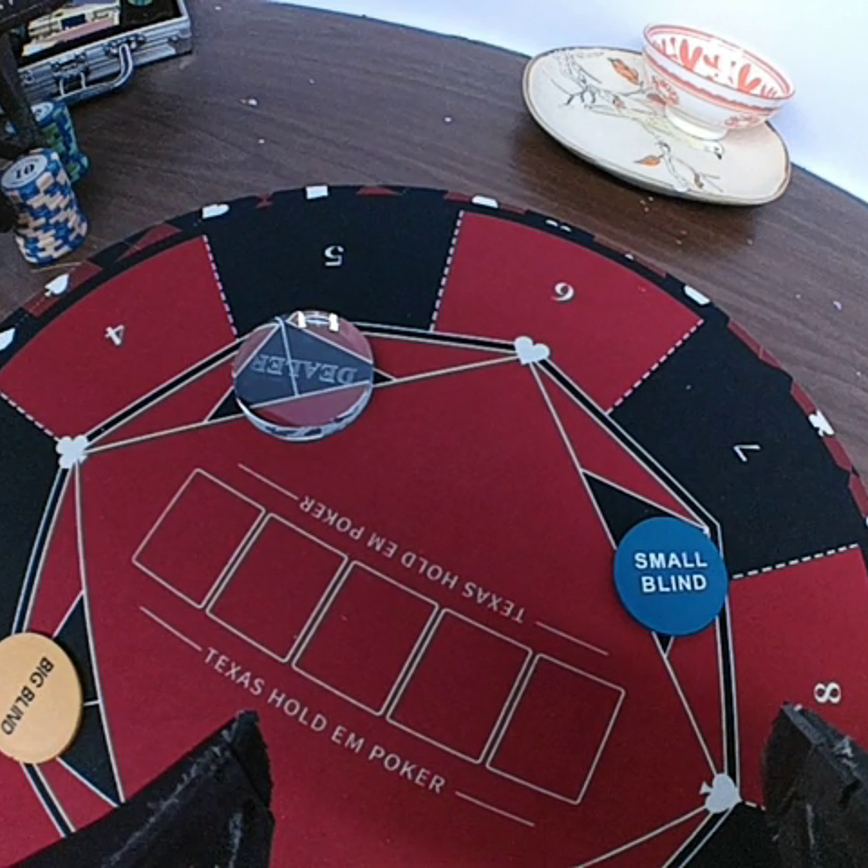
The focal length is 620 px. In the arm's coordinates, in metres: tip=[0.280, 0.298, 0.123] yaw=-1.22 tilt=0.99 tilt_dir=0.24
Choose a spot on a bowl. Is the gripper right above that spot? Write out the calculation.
Bowl: at (718, 85)
Where the gripper would land: (472, 767)
Gap right in the picture ≈ 0.140 m
Gap up in the picture ≈ 0.357 m
Picture right, in the arm's axes = (cos(yaw), sin(yaw)) = (cos(-1.22), sin(-1.22)) = (0.344, -0.939)
Picture up, in the arm's axes = (-sin(yaw), cos(yaw)) = (0.939, 0.344)
Move = gap right × picture right + gap up × picture up = 0.140 × (0.344, -0.939) + 0.357 × (0.939, 0.344) = (0.383, -0.009) m
New position = tip + move = (0.280, 0.298) + (0.383, -0.009) = (0.663, 0.289) m
Length of the move = √(0.383² + (-0.009)²) = 0.383 m
Lined up (within 0.02 m)? 0.383 ≥ 0.02, so no
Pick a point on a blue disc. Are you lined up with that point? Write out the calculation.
Blue disc: at (671, 577)
Where the gripper would land: (472, 767)
Gap right in the picture ≈ 0.076 m
Gap up in the picture ≈ 0.069 m
Picture right, in the arm's axes = (cos(yaw), sin(yaw)) = (cos(-1.22), sin(-1.22)) = (0.344, -0.939)
Picture up, in the arm's axes = (-sin(yaw), cos(yaw)) = (0.939, 0.344)
Move = gap right × picture right + gap up × picture up = 0.076 × (0.344, -0.939) + 0.069 × (0.939, 0.344) = (0.091, -0.048) m
New position = tip + move = (0.280, 0.298) + (0.091, -0.048) = (0.371, 0.250) m
Length of the move = √(0.091² + (-0.048)²) = 0.103 m
Lined up (within 0.02 m)? 0.103 ≥ 0.02, so no
